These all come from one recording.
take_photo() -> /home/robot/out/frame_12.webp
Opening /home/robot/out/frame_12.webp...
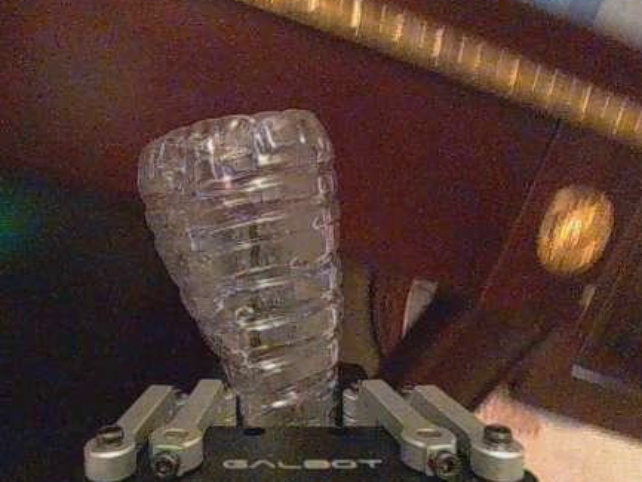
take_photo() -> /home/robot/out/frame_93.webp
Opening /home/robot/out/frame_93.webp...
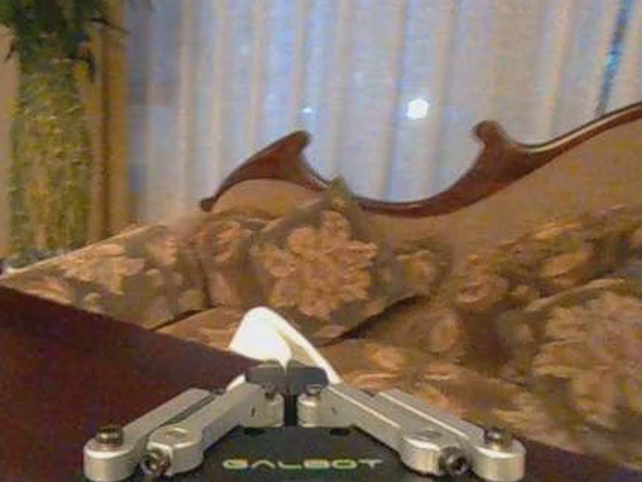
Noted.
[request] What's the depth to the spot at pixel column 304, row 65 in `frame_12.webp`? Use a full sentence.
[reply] The spot at pixel column 304, row 65 in `frame_12.webp` appears at a camera distance of 278mm.
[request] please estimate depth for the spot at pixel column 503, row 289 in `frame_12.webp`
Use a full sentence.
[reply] The spot at pixel column 503, row 289 in `frame_12.webp` lies at roughly 345mm from the camera.
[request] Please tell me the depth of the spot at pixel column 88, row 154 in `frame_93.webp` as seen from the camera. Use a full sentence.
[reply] The estimated depth of the spot at pixel column 88, row 154 in `frame_93.webp` from the camera is 2178mm.
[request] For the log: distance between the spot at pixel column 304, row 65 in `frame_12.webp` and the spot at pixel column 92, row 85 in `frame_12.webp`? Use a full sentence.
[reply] The spot at pixel column 304, row 65 in `frame_12.webp` and the spot at pixel column 92, row 85 in `frame_12.webp` are 100mm apart.
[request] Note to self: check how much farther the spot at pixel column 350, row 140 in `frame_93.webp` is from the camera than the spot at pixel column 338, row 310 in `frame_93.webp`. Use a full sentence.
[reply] The difference in camera distance, the spot at pixel column 350, row 140 in `frame_93.webp` minus the spot at pixel column 338, row 310 in `frame_93.webp`, is 1036mm.
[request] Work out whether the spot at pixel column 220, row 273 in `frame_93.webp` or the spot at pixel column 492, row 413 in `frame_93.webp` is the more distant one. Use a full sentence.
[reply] Of the spot at pixel column 220, row 273 in `frame_93.webp` and the spot at pixel column 492, row 413 in `frame_93.webp`, the more remote from the camera is the spot at pixel column 220, row 273 in `frame_93.webp`.
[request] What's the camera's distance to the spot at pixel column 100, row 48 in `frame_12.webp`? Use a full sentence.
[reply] The spot at pixel column 100, row 48 in `frame_12.webp` lies at roughly 254mm from the camera.
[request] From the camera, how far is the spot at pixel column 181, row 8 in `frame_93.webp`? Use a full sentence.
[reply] The camera depth at the spot at pixel column 181, row 8 in `frame_93.webp` is 2573mm.
